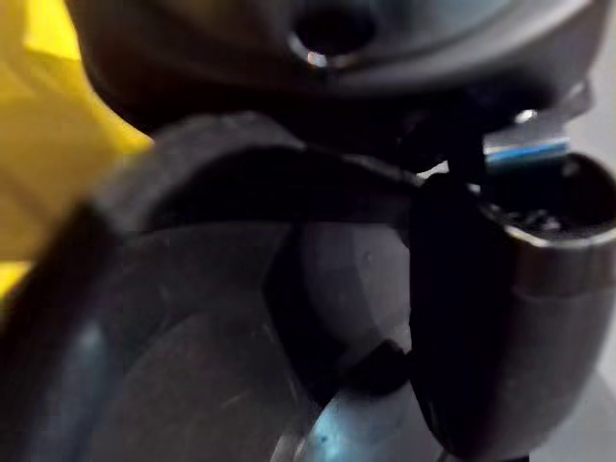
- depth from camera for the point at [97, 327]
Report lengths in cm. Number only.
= 6.2
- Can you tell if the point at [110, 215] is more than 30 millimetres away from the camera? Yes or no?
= Yes
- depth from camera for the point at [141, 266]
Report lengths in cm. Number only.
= 6.7
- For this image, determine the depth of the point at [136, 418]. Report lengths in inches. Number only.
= 2.7
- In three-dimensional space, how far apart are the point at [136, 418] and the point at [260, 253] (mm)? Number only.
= 50
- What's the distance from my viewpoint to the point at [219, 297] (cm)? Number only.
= 7.0
